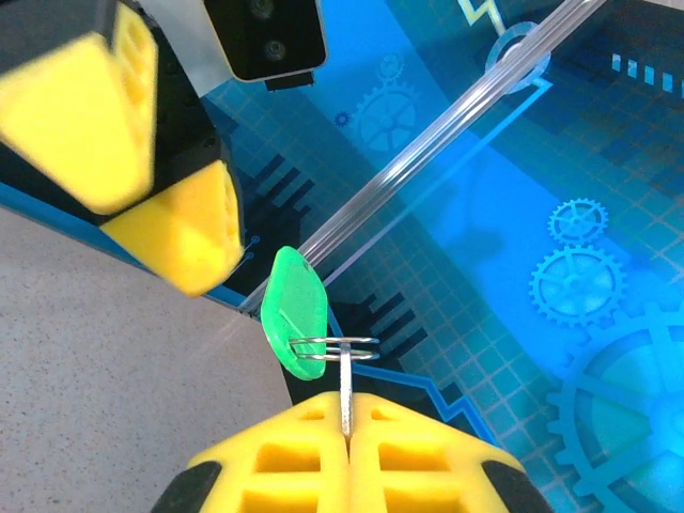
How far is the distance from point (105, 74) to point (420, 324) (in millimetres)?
665

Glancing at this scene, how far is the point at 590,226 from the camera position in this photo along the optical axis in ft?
2.031

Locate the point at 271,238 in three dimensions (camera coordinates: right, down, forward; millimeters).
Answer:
(-152, -47, 892)

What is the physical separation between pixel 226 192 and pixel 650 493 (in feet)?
1.825

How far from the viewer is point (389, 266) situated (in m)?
0.812

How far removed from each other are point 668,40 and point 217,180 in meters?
0.819

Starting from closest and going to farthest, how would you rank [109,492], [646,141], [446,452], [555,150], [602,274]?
[446,452] → [109,492] → [602,274] → [646,141] → [555,150]

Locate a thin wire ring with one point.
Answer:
(333,346)

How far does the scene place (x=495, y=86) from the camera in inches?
31.69

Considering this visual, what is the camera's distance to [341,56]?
0.693 meters

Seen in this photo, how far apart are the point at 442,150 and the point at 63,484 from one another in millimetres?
792

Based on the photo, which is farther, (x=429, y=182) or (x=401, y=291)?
(x=429, y=182)

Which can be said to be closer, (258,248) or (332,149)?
(332,149)

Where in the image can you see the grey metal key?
(345, 390)

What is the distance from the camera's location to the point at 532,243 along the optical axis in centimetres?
66.1

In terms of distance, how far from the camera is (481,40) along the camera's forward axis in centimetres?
76.5

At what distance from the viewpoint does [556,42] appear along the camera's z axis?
2.573 ft

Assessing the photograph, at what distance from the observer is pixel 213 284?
15.3cm

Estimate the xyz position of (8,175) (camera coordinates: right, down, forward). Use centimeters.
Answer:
(-51.0, -12.9, 62.9)
